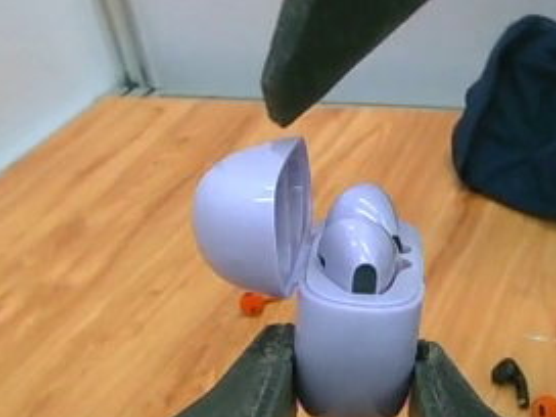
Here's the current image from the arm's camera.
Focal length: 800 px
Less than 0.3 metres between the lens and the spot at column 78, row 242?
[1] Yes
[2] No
2
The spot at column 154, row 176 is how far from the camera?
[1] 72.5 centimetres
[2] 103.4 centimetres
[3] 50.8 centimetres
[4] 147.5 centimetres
1
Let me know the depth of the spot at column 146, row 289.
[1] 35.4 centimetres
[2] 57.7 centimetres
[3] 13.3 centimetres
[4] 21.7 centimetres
2
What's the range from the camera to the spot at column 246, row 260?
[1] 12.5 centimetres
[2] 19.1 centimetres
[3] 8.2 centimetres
1
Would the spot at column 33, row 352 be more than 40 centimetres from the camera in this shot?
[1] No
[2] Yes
2
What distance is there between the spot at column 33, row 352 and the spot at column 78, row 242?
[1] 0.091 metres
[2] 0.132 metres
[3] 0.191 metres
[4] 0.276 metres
2
